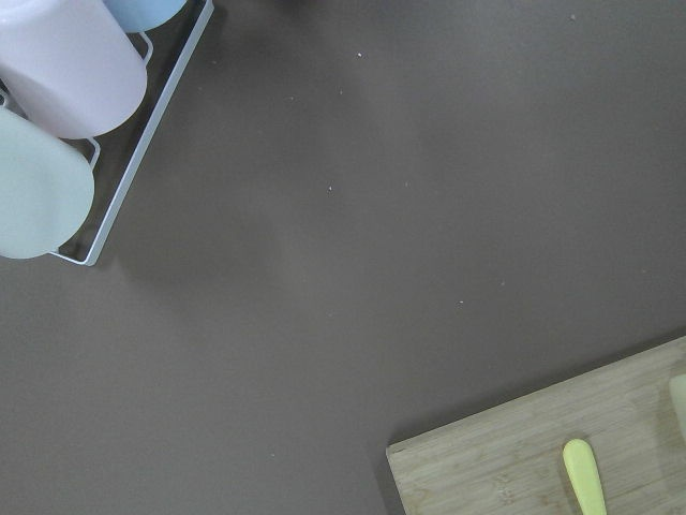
> More than 60 centimeters between the camera and the surface at 448,138?
no
> Give me the range from the camera to the surface at 223,359.
around 36.9 centimeters
> How far is the surface at 223,359 located from the surface at 227,219?
around 10.5 centimeters
> The surface at 12,401 and the surface at 416,433: distance?
around 29.5 centimeters
> Distance, the surface at 448,138 to the surface at 412,411?
around 21.2 centimeters
> I'd like the distance from the camera to the surface at 416,433.
around 37.0 centimeters
> How far is the surface at 227,219 from where the picture was taken?
around 37.9 centimeters
